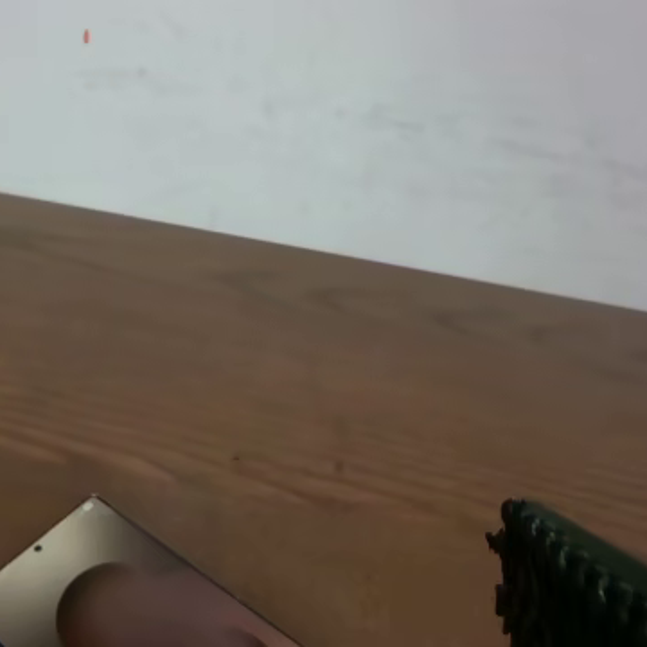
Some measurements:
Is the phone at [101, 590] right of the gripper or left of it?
left

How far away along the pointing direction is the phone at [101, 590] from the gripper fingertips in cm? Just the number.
10.3

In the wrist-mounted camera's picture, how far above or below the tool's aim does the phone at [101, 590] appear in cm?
down by 14.0

